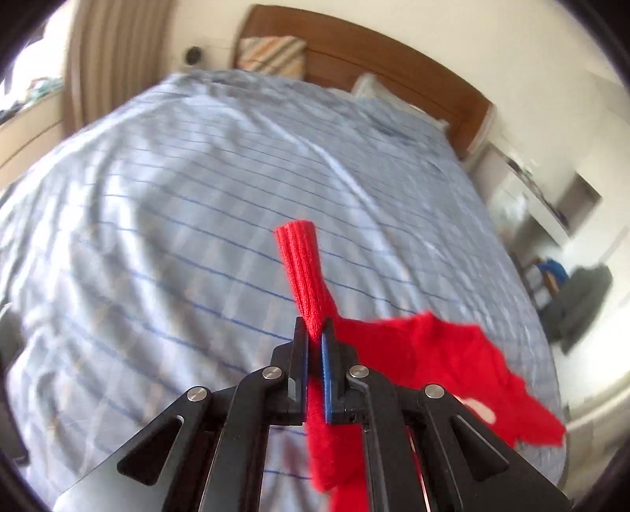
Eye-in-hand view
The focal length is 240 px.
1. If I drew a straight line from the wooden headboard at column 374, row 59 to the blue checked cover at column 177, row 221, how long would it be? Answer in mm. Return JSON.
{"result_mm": 1551}
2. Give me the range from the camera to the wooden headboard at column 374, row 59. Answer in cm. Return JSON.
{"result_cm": 108.6}
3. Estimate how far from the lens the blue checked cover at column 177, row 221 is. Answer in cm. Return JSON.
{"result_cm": 30.2}
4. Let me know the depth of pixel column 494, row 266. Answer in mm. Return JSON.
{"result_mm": 580}
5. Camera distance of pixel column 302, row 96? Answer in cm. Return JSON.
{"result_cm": 89.2}
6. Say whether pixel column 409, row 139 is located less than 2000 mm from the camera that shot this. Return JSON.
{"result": true}
